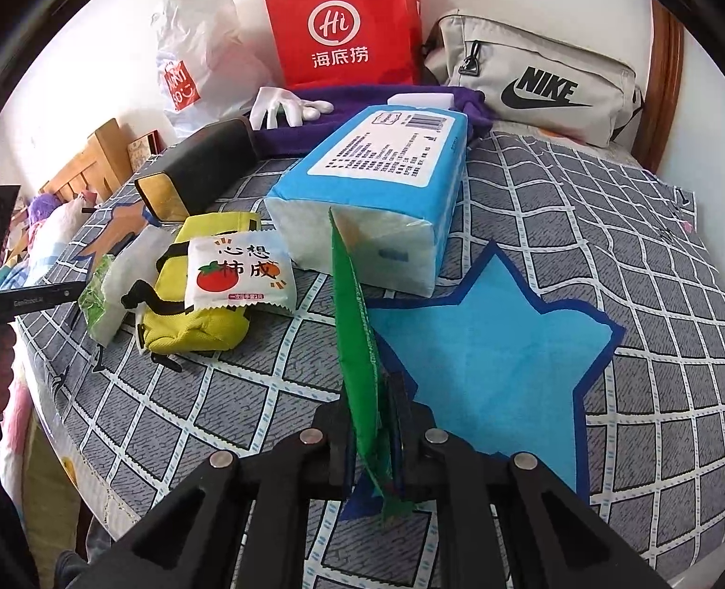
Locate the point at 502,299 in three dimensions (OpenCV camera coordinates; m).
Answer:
(0.076, 0.002, 0.146)

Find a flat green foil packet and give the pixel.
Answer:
(355, 325)

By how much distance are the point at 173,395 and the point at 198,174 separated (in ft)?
0.649

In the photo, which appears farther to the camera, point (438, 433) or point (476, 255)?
point (476, 255)

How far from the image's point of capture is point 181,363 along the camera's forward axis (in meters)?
0.146

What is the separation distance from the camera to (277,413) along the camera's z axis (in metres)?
0.125

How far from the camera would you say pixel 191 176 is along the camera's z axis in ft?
0.715

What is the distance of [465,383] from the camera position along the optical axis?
12.0 cm

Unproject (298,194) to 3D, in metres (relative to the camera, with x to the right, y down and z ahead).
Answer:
(-0.032, -0.049, 0.134)

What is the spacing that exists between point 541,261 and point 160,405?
0.251 meters

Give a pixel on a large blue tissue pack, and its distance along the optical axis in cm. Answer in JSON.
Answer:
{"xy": [381, 174], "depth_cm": 13.4}

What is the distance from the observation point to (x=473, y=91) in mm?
311

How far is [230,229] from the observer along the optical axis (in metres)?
0.175

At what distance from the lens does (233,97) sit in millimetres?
386

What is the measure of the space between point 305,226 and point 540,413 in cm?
14.5

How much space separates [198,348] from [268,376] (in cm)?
3.9

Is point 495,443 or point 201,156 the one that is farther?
point 201,156

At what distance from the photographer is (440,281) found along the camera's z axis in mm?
161

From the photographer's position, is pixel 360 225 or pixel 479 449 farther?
pixel 360 225
